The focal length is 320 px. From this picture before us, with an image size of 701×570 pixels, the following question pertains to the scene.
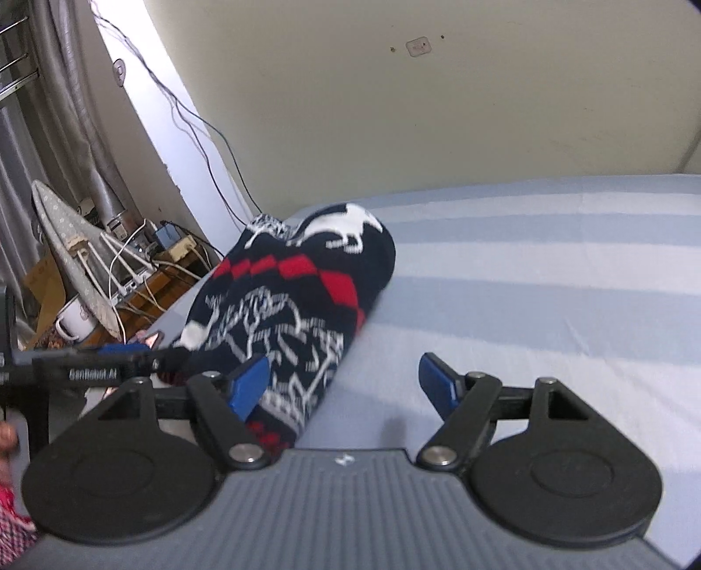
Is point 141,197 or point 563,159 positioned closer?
point 563,159

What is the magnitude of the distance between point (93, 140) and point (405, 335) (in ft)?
3.248

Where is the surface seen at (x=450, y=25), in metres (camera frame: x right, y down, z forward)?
(0.122, -0.287, 0.268)

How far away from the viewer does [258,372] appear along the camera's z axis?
0.401 ft

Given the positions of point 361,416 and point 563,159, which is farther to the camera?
point 563,159

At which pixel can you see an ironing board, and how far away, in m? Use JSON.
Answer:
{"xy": [74, 245], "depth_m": 0.501}

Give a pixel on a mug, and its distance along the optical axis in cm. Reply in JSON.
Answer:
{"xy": [74, 324], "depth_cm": 47.9}

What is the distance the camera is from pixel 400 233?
35.7 centimetres

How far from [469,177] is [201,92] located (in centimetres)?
55.5

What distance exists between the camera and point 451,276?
0.256 m

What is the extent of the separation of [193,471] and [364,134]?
464mm

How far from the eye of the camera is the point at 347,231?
23.7 cm

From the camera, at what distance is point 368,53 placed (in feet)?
1.138

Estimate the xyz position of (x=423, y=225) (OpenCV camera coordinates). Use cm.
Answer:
(9.0, -6.0, 35.0)

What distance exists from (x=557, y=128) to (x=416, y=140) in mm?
187

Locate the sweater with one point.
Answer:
[298, 298]

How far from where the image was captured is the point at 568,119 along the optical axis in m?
0.261

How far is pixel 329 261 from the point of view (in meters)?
0.218

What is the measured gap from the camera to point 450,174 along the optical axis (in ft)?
1.309
